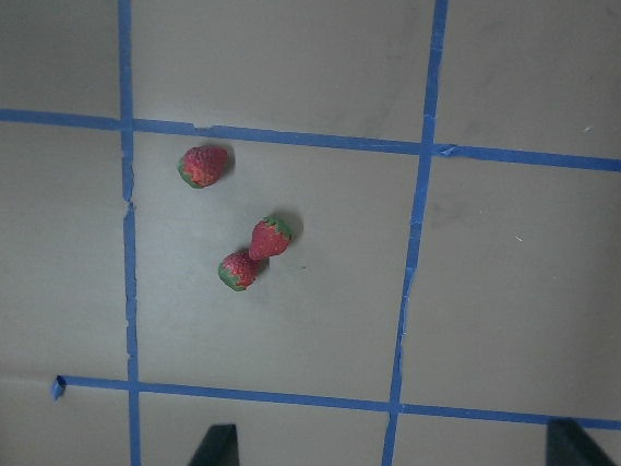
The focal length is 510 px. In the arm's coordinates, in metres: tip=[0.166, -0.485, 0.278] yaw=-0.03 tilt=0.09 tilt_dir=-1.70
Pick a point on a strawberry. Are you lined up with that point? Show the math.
Strawberry: at (273, 236)
Where the gripper would land: (370, 256)
Error right in the picture ≈ -0.078 m
Error up in the picture ≈ 0.024 m
Picture right, in the arm's axes = (cos(yaw), sin(yaw)) = (cos(-0.03), sin(-0.03)) = (1.000, -0.030)
Picture up, in the arm's axes = (-sin(yaw), cos(yaw)) = (0.030, 1.000)
Move = error right * picture right + error up * picture up = -0.078 * (1.000, -0.030) + 0.024 * (0.030, 1.000) = (-0.077, 0.026) m
Goal = tip + move = (0.166, -0.485) + (-0.077, 0.026) = (0.089, -0.459) m
Distance to move = sqrt((-0.077)^2 + 0.026^2) = 0.081 m
Lined up (within 0.02 m)? 0.081 >= 0.02, so no
